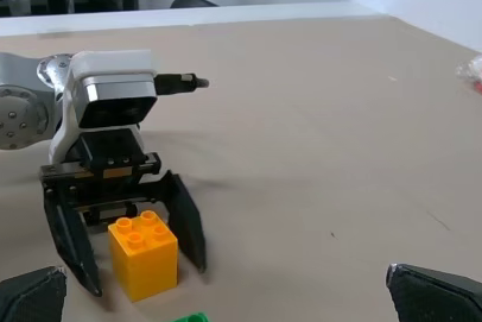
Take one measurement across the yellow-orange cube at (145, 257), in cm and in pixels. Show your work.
Real span ≈ 4.6 cm
Opposite edges: (133, 219), (157, 292)
Span in the image = √((157 − 133)² + (292 − 219)²) = 77 px
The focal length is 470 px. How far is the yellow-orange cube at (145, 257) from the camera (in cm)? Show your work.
Depth = focal length × real span ÷ span in the image = 470 × 4.6 ÷ 77 = 28.1 cm
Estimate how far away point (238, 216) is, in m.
0.346
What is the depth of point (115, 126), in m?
0.294
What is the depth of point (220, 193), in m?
0.369
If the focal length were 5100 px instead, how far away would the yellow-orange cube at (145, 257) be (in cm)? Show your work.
Depth = focal length × real span ÷ span in the image = 5100 × 4.6 ÷ 77 = 304.7 cm
